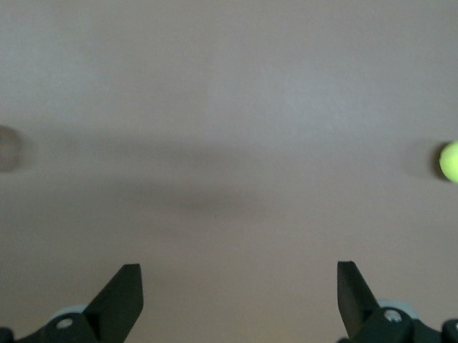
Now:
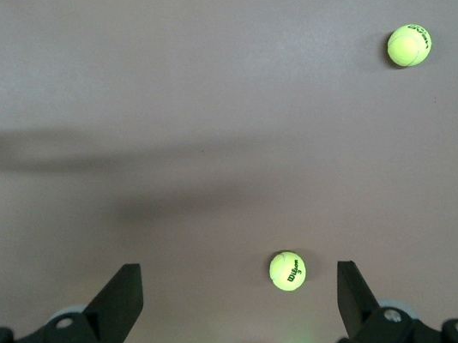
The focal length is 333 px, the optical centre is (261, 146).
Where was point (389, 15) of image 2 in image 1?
[448, 123]
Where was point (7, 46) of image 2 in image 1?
[32, 47]
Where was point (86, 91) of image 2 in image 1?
[104, 117]
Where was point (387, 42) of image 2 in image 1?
[440, 151]
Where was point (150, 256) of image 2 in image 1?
hidden
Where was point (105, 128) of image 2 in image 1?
[113, 162]
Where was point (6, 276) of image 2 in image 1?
out of view
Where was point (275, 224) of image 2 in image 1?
[272, 314]
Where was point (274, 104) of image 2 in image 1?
[306, 184]
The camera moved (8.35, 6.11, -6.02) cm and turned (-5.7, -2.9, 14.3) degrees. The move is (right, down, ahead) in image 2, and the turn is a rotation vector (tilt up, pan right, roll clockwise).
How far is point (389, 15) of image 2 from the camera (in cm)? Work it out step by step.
Same point in image 1: (448, 123)
Lens distortion: small
With the camera's turn undone = (448, 123) rotated by (5.7, 2.9, -14.3) degrees = (458, 38)
Disparity in x = 458 - 389 = 69 px
Pixels from centre = 458 - 261 = 197 px
Depth = (focal length * move right - pixels from centre * move ahead) / disparity = (333 * 8.35 - 197 * (-6.02)) / 69 = (2780.55 - (-1185.94)) / 69 = 3966.49 / 69 = 57.5 cm
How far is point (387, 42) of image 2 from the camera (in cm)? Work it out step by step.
Same point in image 1: (440, 151)
Lens distortion: small
With the camera's turn undone = (440, 151) rotated by (5.7, 2.9, -14.3) degrees = (455, 69)
Disparity in x = 455 - 387 = 68 px
Pixels from centre = 455 - 261 = 194 px
Depth = (focal length * move right - pixels from centre * move ahead) / disparity = (333 * 8.35 - 194 * (-6.02)) / 68 = (2780.55 - (-1167.88)) / 68 = 3948.43 / 68 = 58.1 cm
